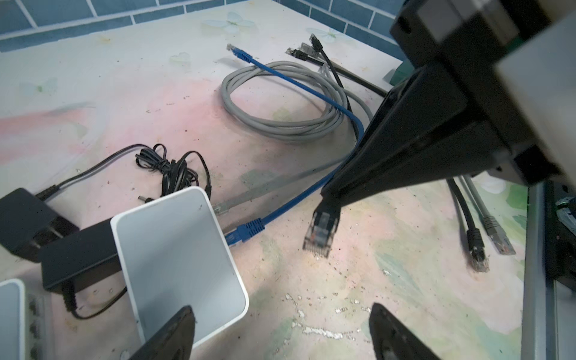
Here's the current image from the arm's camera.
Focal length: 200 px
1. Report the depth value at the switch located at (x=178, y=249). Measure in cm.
Approx. 15.1 cm
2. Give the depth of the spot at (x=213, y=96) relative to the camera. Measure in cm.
Approx. 31.4 cm
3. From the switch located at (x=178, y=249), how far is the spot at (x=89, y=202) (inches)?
Approx. 5.0 in
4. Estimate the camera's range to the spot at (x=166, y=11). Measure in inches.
Approx. 18.1 in
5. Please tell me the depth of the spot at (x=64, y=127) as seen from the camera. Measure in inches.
Approx. 9.7 in
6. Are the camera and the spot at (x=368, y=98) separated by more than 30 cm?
Yes
